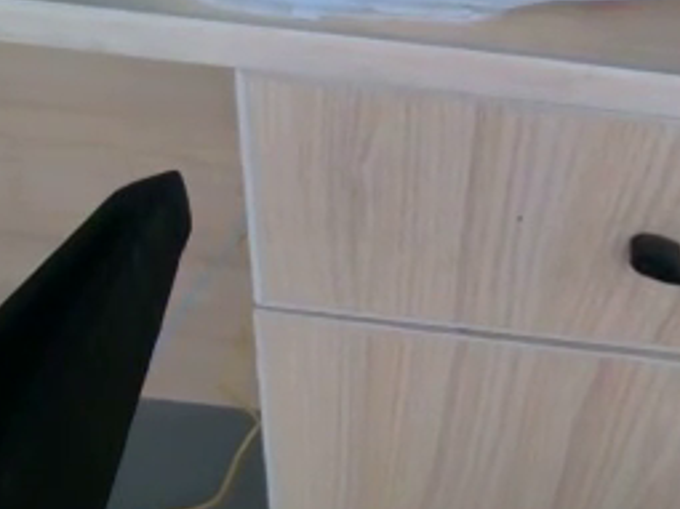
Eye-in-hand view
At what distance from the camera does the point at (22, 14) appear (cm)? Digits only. 31.9
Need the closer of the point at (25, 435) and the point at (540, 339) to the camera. point at (25, 435)
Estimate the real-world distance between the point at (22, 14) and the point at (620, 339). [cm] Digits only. 26.9
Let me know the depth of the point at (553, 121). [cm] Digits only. 29.9
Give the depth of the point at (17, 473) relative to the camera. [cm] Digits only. 8.5
